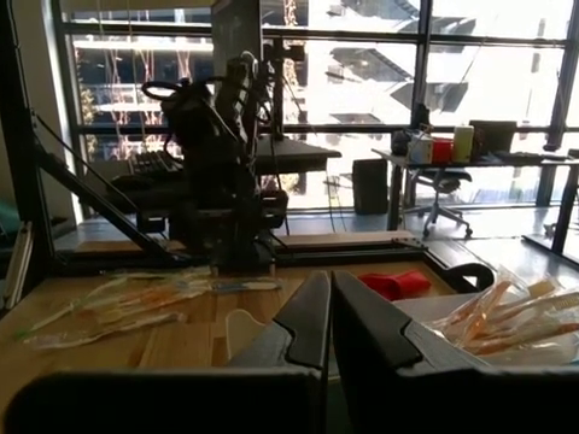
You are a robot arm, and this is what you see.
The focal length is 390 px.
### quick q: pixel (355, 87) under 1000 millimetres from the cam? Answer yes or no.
No

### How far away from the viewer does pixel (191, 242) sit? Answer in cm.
44.6 centimetres

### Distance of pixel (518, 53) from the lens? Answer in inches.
137.8 inches

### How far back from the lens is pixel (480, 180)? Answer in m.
3.660 metres

